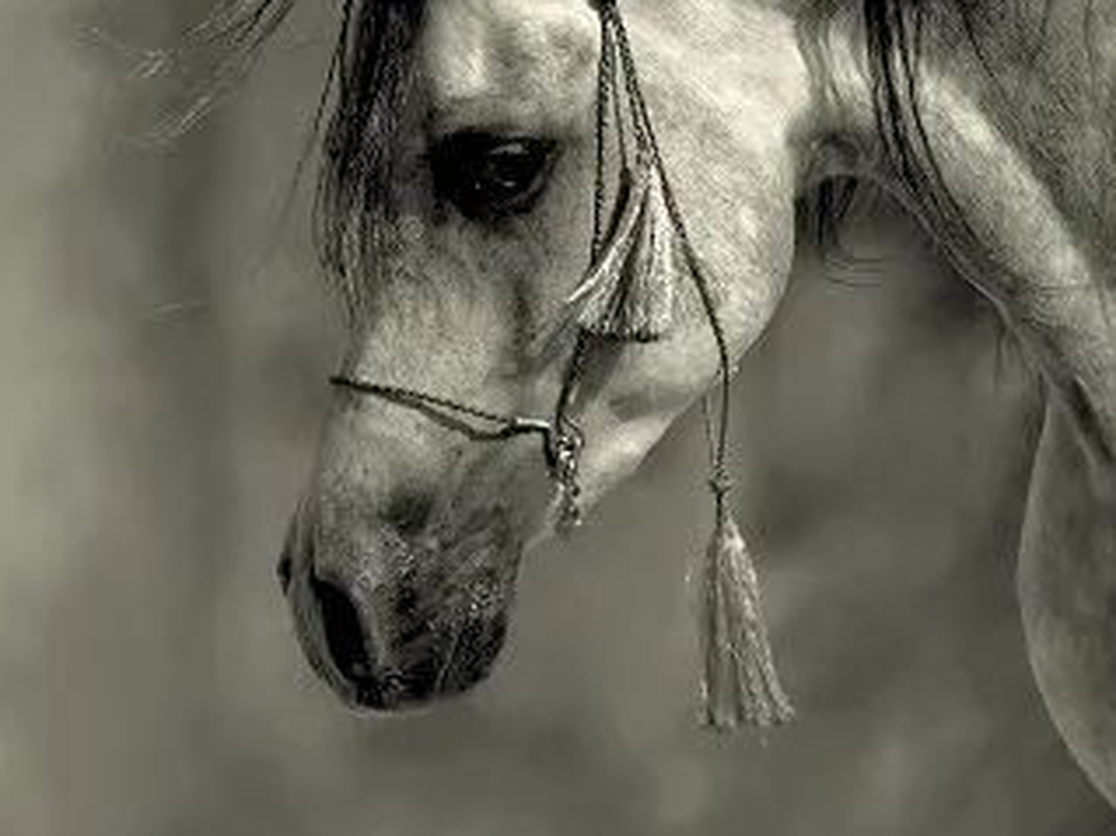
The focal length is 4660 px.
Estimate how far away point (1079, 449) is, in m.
2.89
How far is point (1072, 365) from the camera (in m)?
2.81
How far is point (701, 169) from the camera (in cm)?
270.6
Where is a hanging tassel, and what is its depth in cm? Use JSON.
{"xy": [736, 634], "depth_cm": 282.7}
